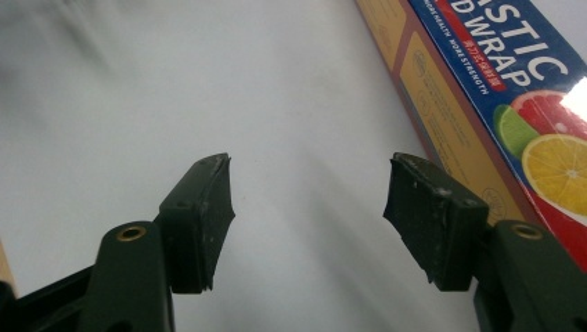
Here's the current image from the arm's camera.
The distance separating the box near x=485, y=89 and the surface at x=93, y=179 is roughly two hundred nine millimetres.
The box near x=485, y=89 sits one hundred nineteen millimetres from the camera.
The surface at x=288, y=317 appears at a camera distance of one hundred thirty-five millimetres.
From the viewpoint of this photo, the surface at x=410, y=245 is ninety-two millimetres away.
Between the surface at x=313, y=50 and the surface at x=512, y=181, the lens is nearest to the surface at x=512, y=181.
